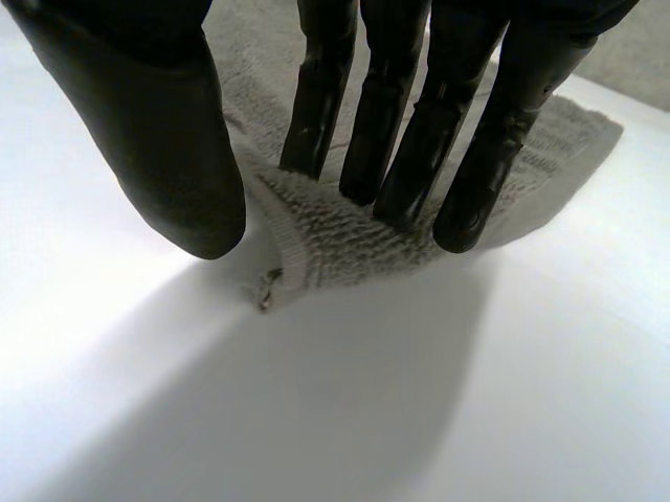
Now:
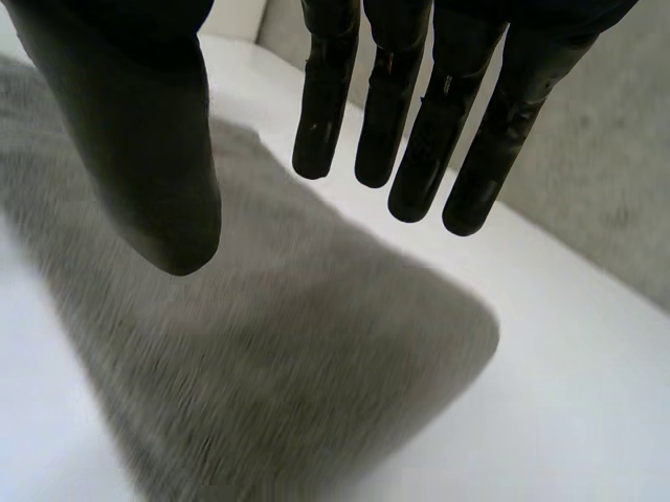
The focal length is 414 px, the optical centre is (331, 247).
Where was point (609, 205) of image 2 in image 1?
out of view
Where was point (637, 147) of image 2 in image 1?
out of view
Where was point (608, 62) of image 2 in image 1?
out of view
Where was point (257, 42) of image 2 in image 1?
out of view
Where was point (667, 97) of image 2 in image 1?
out of view
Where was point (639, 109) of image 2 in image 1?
out of view
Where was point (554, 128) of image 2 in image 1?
out of view
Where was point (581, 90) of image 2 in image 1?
out of view
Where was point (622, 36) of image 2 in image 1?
out of view
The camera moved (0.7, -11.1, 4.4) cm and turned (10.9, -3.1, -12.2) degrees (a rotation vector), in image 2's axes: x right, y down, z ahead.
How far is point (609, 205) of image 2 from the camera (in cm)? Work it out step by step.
In image 1: out of view, so can't triangulate
Depth by eye: about 55.2 cm
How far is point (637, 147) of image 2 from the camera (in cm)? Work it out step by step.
In image 1: out of view, so can't triangulate
Depth by eye: about 52.1 cm
